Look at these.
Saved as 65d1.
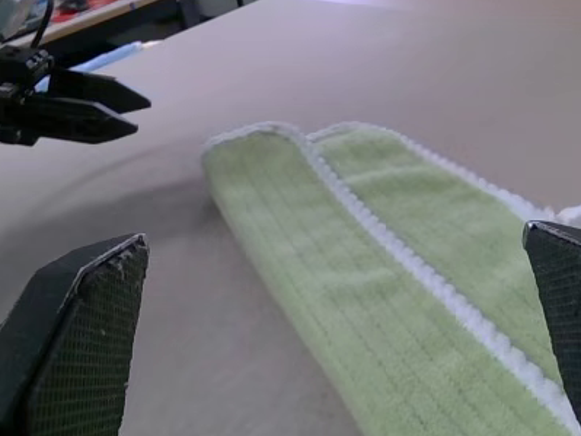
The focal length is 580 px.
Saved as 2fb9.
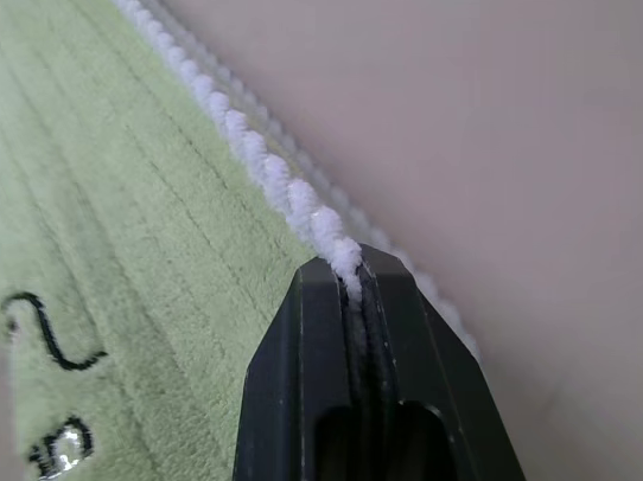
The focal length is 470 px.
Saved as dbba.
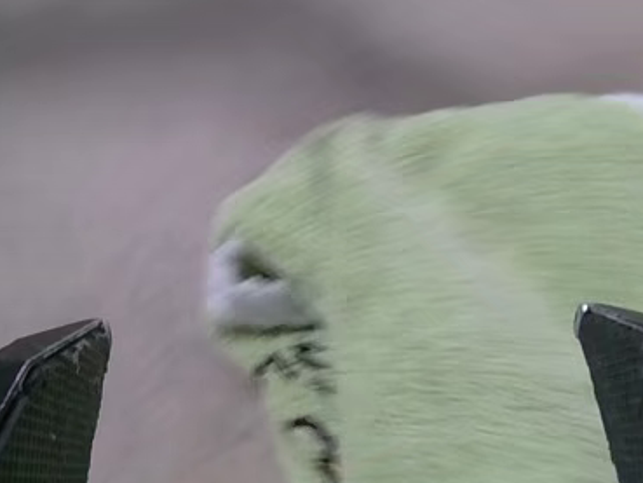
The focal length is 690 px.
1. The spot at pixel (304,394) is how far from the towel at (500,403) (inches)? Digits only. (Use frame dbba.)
1.7
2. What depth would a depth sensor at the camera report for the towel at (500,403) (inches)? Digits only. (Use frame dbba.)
5.5
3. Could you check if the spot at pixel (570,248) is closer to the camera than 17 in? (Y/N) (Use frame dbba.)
Y
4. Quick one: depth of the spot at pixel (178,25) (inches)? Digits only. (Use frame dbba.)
10.8
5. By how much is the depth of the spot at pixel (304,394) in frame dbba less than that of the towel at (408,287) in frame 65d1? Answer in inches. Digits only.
4.8
